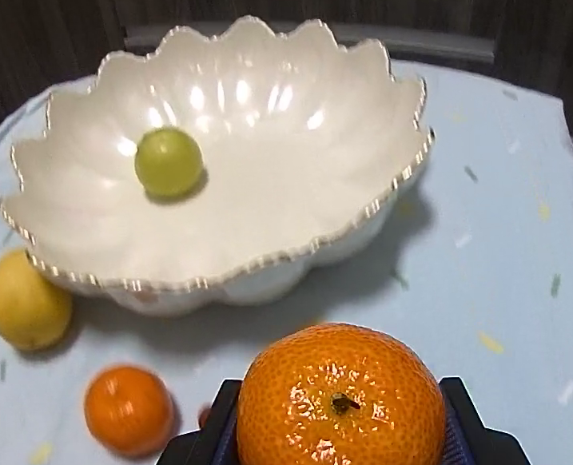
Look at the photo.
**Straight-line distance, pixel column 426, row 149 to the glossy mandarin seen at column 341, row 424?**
20.4 cm.

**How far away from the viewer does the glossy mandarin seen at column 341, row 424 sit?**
8.6 cm.

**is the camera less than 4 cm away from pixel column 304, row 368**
No.

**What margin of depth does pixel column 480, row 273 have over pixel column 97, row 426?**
6.6 cm.

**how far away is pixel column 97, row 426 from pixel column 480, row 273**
22.7 cm.

